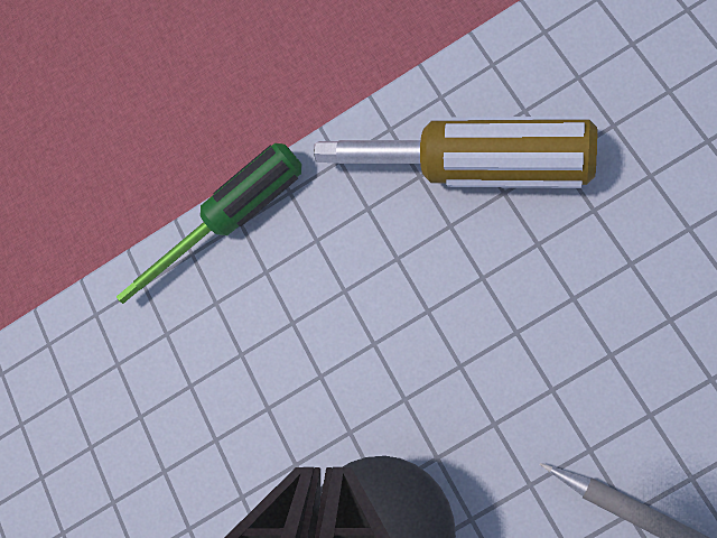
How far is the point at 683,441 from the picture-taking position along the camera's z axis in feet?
0.865

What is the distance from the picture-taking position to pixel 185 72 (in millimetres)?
1206

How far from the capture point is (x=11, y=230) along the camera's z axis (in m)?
1.227

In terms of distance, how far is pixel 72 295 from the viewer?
1.124 feet

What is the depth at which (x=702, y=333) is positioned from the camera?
269 millimetres

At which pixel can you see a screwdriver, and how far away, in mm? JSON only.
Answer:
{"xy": [486, 151], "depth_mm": 280}

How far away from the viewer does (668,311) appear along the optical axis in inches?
10.80

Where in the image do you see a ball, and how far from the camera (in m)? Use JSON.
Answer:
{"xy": [404, 498], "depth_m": 0.241}

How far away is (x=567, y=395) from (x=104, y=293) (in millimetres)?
205

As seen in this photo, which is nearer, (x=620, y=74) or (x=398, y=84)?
(x=620, y=74)

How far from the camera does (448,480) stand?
0.927ft

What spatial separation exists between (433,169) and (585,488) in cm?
13.1

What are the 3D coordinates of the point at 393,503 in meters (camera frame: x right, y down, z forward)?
(0.011, 0.076, 0.239)

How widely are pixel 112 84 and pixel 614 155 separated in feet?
3.612

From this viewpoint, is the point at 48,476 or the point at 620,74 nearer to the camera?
the point at 620,74

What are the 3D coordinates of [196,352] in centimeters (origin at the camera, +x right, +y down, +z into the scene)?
(-6.9, 3.6, 32.1)

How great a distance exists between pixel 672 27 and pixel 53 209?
3.627ft

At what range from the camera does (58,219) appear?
1.208 meters
